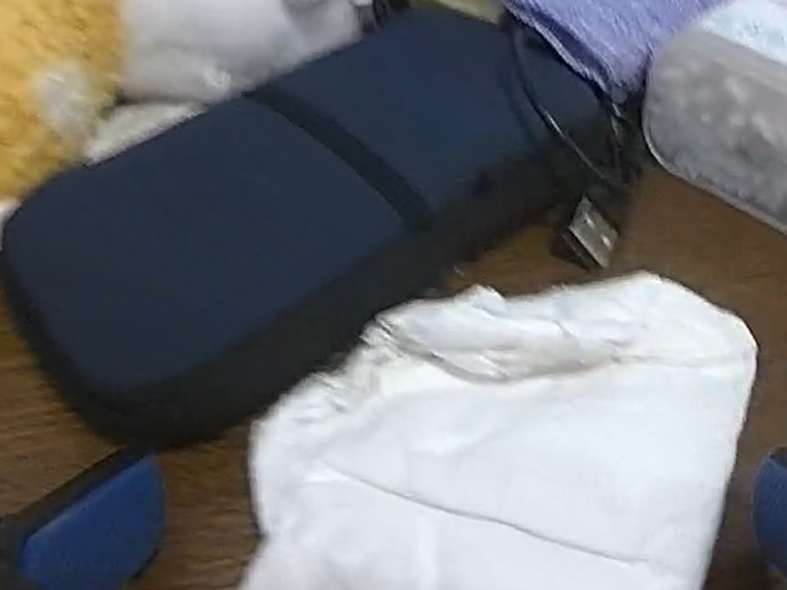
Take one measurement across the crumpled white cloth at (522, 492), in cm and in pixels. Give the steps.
Real size ≈ 8.2 cm
Edges: (251, 483), (725, 499)
Apparent size = √((725 − 251)² + (499 − 483)²) = 474 px
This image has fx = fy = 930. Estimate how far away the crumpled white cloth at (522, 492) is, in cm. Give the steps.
Distance = focal length × real size / apparent size = 930 × 8.2 / 474 = 16.1 cm
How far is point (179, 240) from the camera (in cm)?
17.5
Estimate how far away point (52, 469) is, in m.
0.16
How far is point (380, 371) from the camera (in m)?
0.17
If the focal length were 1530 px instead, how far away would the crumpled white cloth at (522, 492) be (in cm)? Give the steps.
Distance = focal length × real size / apparent size = 1530 × 8.2 / 474 = 26.5 cm
